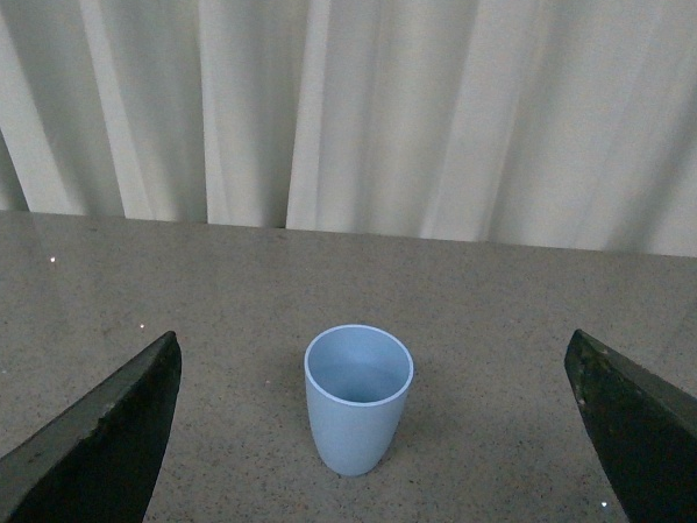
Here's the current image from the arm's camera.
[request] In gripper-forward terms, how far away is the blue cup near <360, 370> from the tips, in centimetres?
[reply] 20.4 cm
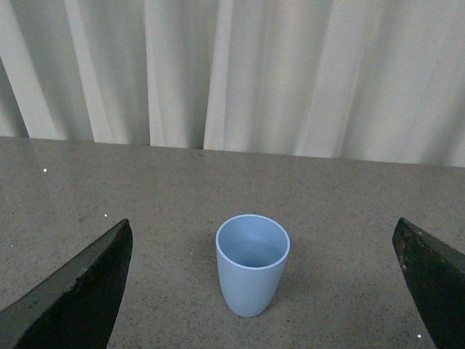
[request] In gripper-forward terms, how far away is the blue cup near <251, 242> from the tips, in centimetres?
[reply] 20.6 cm
